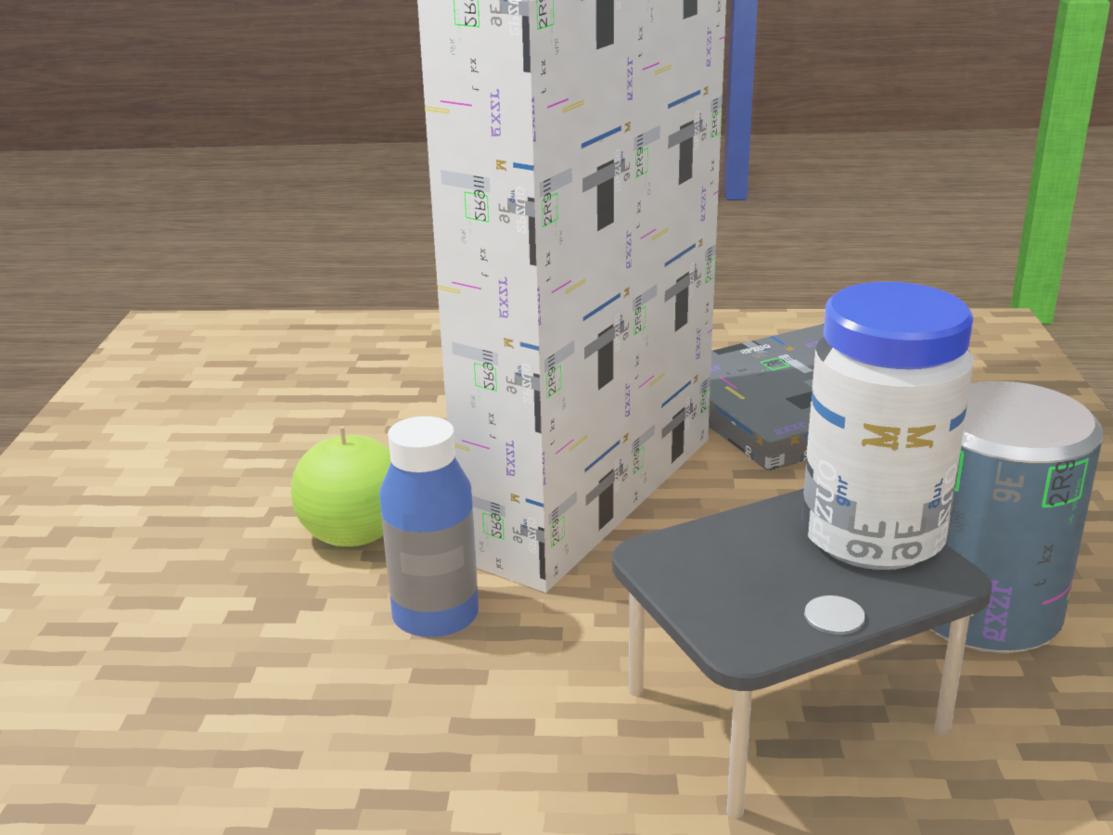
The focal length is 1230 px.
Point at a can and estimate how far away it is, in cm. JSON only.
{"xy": [1022, 508], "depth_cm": 53.6}
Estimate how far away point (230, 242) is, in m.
2.98
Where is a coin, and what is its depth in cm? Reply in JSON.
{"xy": [835, 615], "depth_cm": 47.7}
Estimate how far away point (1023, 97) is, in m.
3.73
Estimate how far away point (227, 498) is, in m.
0.72
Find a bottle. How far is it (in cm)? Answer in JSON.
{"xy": [428, 531], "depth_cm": 57.0}
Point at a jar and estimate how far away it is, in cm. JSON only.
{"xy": [887, 423], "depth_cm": 47.0}
